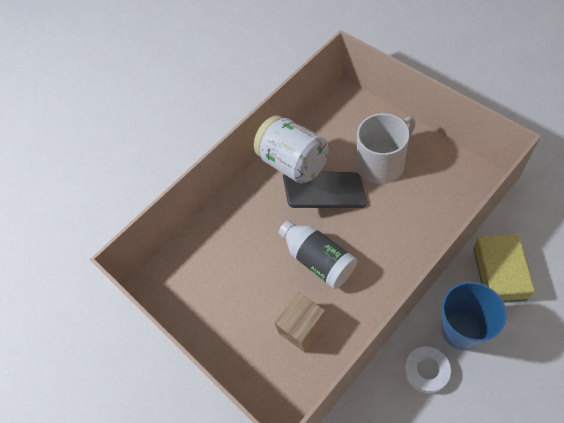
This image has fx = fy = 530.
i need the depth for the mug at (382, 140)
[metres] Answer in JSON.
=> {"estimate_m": 0.967}
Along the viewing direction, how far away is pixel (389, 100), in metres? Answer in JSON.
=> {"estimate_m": 1.019}
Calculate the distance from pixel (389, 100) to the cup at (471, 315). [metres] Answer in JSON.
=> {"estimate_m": 0.438}
